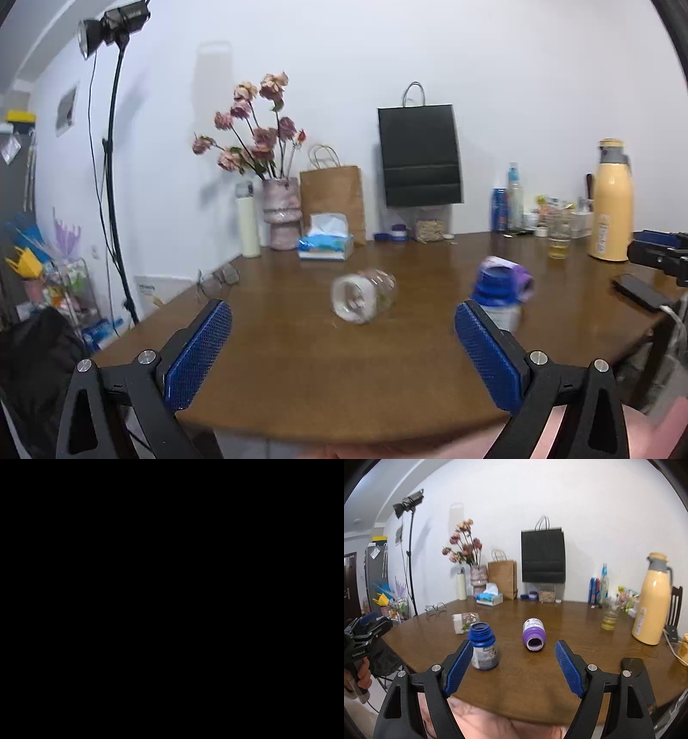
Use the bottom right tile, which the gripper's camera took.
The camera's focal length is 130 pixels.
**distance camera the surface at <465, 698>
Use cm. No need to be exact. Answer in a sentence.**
Relative to the camera, the surface at <465, 698> sits at a depth of 19 centimeters.

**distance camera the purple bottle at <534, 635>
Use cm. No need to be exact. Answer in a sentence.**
Relative to the camera, the purple bottle at <534, 635> sits at a depth of 32 centimeters.

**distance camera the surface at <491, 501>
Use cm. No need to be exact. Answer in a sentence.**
Relative to the camera, the surface at <491, 501> sits at a depth of 81 centimeters.

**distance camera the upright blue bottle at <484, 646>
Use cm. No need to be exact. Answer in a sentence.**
Relative to the camera, the upright blue bottle at <484, 646> sits at a depth of 25 centimeters.

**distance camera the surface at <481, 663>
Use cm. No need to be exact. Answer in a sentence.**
Relative to the camera, the surface at <481, 663> sits at a depth of 26 centimeters.

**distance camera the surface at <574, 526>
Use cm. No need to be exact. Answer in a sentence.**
Relative to the camera, the surface at <574, 526> sits at a depth of 70 centimeters.

